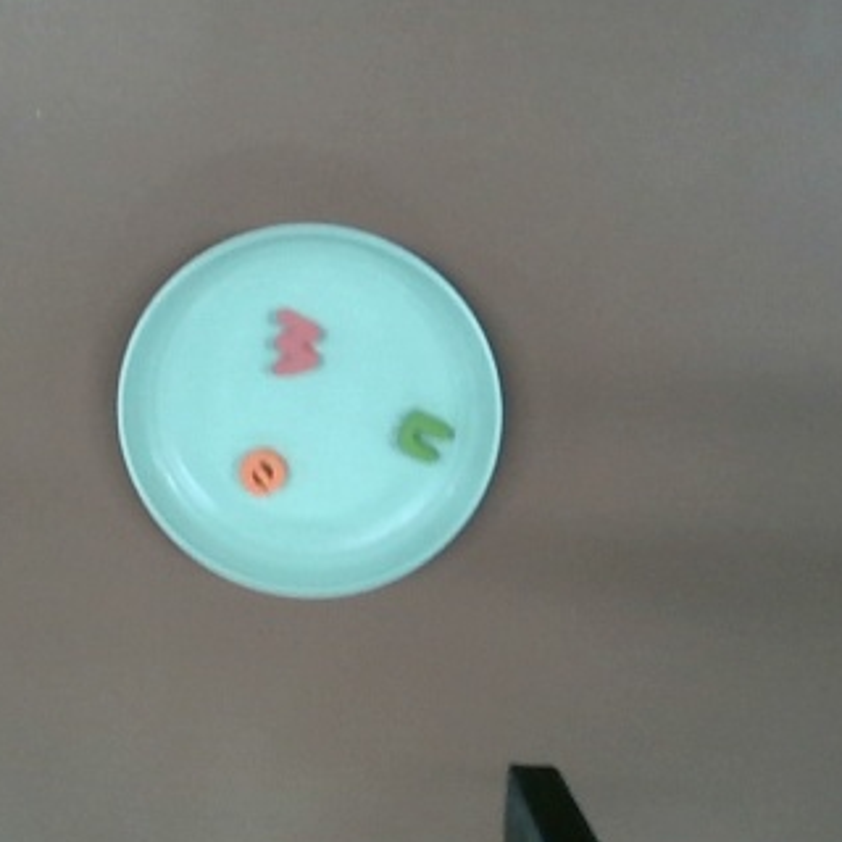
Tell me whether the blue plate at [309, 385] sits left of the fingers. No.
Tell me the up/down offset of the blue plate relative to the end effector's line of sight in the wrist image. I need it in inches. Up: 1.3 inches.
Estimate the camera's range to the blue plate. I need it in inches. Approximately 21.3 inches.
